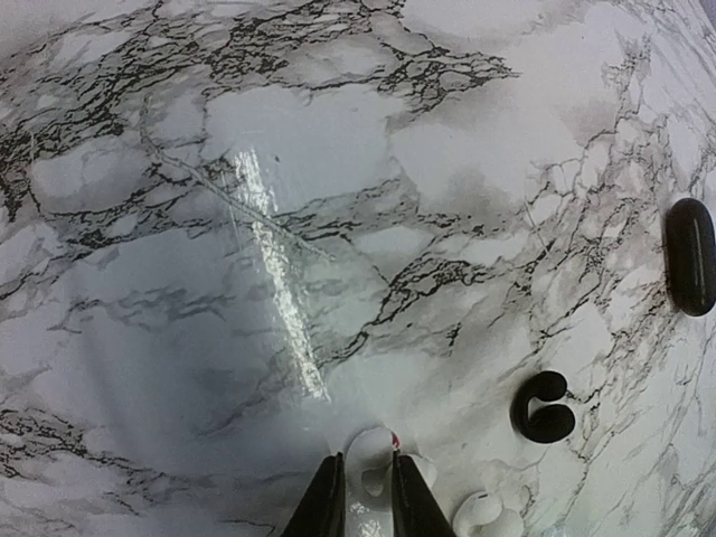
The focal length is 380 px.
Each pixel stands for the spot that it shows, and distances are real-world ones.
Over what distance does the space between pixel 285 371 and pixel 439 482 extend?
65 mm

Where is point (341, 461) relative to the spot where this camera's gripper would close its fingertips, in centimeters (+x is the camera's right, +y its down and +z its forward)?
(-0.7, -0.2, 0.3)

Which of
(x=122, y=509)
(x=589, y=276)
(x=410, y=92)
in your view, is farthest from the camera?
(x=589, y=276)

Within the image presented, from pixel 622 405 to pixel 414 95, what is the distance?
16.6 centimetres

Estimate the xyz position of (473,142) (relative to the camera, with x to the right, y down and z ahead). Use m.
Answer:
(0.039, -0.048, 0.126)

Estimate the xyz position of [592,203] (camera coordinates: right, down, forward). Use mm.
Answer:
(101, -32, 145)

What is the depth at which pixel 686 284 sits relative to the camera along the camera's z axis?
15.2 cm

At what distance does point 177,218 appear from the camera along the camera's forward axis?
0.094m

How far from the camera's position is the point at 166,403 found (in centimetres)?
8.9

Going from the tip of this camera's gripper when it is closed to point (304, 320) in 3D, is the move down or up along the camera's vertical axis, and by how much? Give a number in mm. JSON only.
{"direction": "up", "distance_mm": 41}

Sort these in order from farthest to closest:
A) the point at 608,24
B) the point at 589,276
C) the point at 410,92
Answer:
the point at 608,24
the point at 589,276
the point at 410,92

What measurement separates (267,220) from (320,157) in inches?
0.98

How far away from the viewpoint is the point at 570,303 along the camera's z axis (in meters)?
0.135

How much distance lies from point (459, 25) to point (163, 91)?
11.7 cm

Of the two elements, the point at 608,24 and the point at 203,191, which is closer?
the point at 203,191

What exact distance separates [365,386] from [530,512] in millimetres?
96

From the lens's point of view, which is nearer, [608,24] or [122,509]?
[122,509]

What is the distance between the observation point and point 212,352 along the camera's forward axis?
9.5cm

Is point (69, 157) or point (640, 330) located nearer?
point (69, 157)

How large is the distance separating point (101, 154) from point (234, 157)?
4.1 centimetres

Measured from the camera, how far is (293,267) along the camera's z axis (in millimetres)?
103

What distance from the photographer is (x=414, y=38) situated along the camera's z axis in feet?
0.402

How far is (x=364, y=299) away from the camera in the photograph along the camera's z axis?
4.29 inches

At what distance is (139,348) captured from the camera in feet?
0.290

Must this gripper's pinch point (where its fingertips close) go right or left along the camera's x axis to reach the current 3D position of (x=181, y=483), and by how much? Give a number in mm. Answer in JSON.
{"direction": "left", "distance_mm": 53}

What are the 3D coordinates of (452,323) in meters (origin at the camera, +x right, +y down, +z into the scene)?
(0.028, 0.015, 0.118)

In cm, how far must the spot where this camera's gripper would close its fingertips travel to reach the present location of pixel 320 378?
3.0
